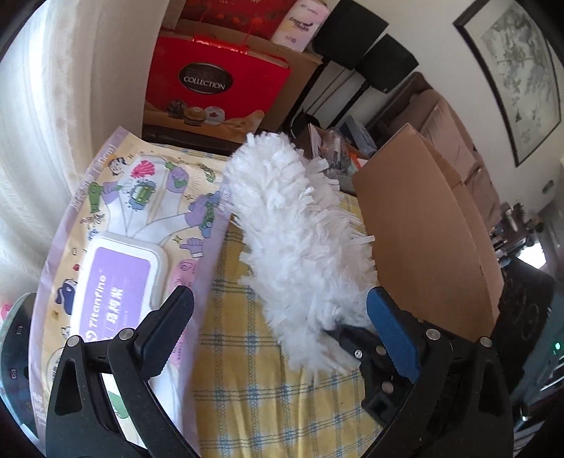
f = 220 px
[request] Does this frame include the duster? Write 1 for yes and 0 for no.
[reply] 1
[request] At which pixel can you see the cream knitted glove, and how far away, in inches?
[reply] The camera can't see the cream knitted glove from here.
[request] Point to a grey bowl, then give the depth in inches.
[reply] I can't find the grey bowl in this picture.
